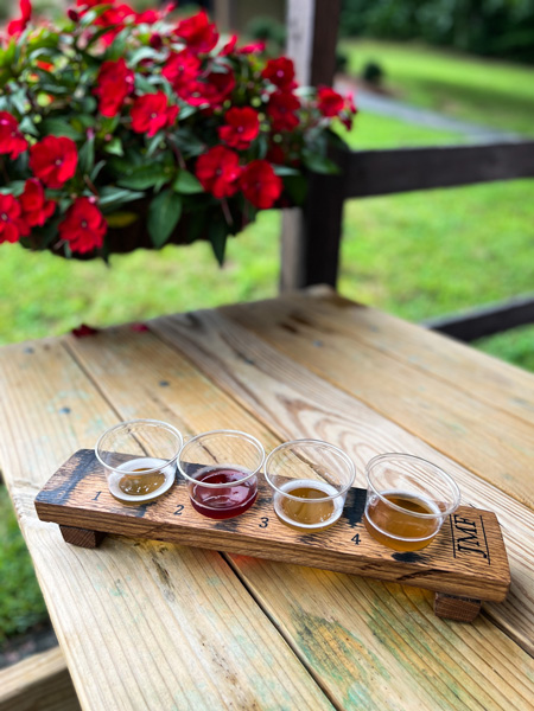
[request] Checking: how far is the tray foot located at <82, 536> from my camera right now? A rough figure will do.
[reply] 67 cm
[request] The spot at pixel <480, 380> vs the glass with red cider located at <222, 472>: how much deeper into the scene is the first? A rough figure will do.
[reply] 24 cm
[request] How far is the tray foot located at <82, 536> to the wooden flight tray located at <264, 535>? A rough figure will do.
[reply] 14 cm
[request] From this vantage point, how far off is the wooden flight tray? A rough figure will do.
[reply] 64 cm
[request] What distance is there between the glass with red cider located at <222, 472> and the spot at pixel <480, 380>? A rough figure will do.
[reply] 37 cm
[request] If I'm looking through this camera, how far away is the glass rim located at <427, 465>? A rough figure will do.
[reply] 69 cm
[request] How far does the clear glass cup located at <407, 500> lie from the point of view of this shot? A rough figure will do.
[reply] 68 cm
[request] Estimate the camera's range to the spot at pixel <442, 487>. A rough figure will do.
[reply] 69 cm
